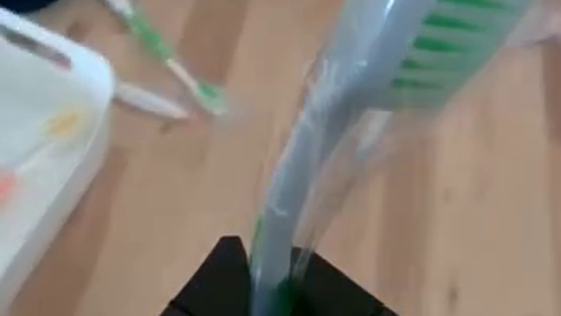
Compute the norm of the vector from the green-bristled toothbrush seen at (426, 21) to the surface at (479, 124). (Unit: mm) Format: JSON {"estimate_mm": 395}
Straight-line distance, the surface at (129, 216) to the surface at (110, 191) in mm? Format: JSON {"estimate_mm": 23}
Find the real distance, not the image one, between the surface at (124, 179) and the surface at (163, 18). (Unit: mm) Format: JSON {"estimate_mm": 150}
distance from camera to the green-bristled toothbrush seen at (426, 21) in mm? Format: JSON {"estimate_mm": 79}
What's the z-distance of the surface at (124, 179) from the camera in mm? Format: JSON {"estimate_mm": 356}
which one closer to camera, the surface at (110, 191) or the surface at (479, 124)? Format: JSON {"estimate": "surface at (110, 191)"}
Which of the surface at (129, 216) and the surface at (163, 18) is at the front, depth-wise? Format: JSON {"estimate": "surface at (129, 216)"}
